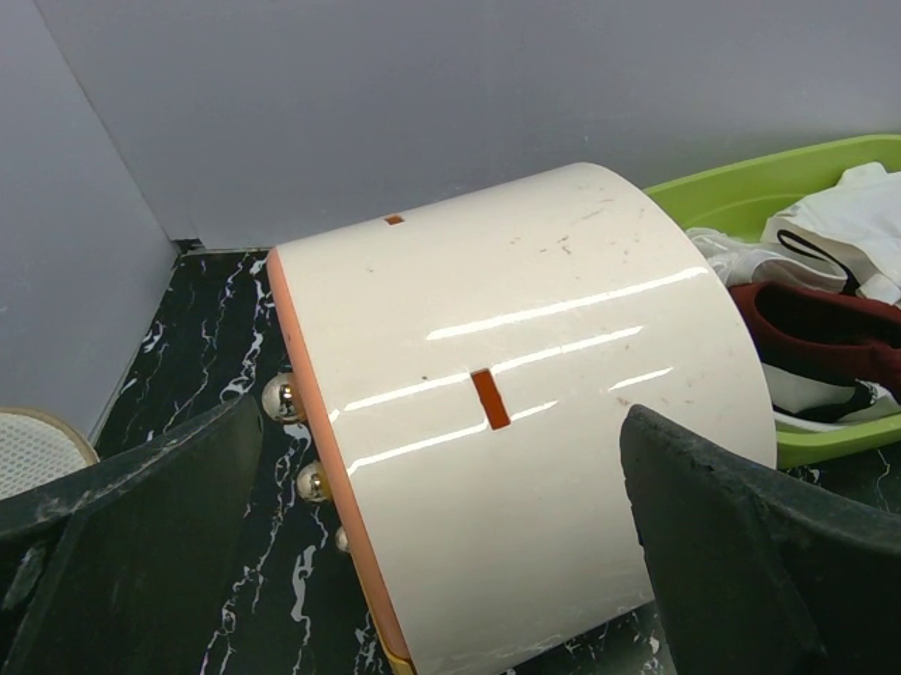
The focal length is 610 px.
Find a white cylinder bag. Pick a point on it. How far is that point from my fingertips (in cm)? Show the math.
Where the fingertips would meet: at (437, 420), depth ≈ 14.9 cm
White cylinder bag: at (507, 310), depth ≈ 23.3 cm
Ahead = object depth - fingertip depth = 23.3 - 14.9 = 8.4 cm
Right of the fingertips ≈ 2.6 cm
Down from the fingertips ≈ -3.2 cm
Distance = sqrt(ahead^2 + right^2 + down^2) = sqrt(8.4^2 + 2.6^2 + (-3.2)^2) = 9.4 cm
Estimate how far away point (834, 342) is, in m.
0.428
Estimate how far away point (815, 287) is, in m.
0.477
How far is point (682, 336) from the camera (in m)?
0.231
